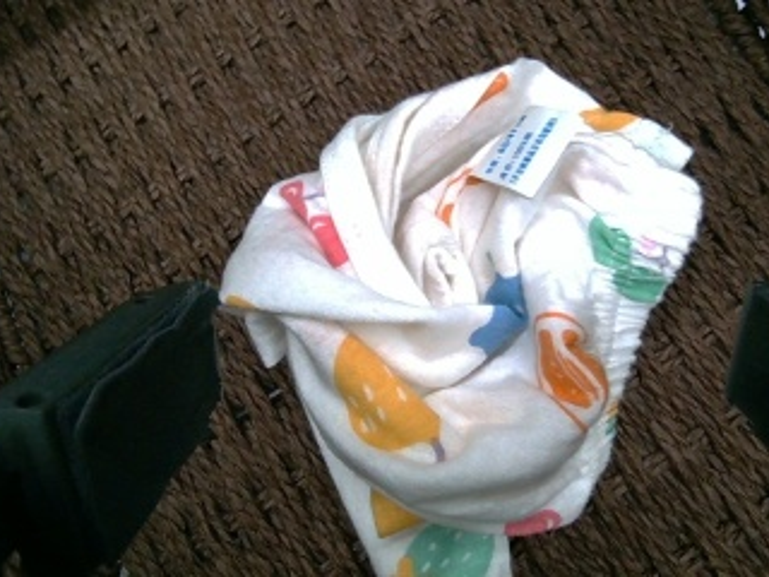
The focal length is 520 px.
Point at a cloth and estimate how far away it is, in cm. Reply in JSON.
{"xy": [450, 294], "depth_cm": 12.7}
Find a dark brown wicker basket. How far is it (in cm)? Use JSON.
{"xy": [126, 114], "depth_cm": 17.1}
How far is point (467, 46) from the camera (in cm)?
16.7
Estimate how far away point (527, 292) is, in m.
0.12
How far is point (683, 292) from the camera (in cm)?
15.5
